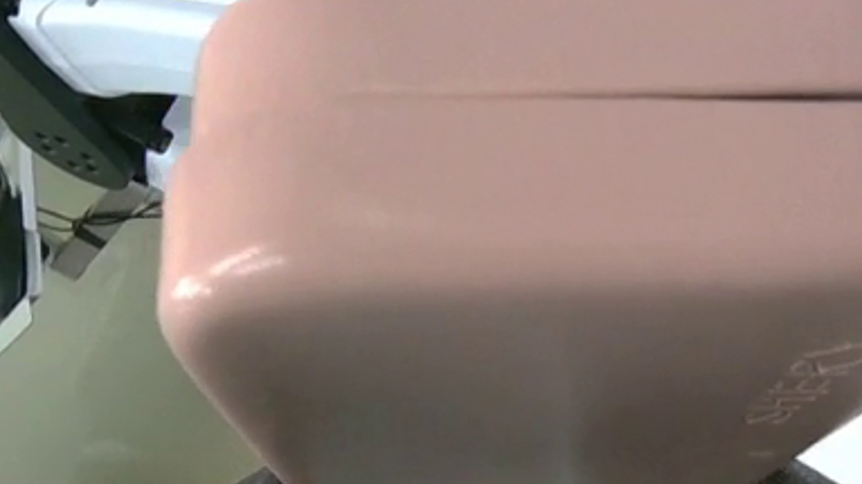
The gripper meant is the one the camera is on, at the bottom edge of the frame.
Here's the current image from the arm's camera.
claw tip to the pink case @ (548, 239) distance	92 mm
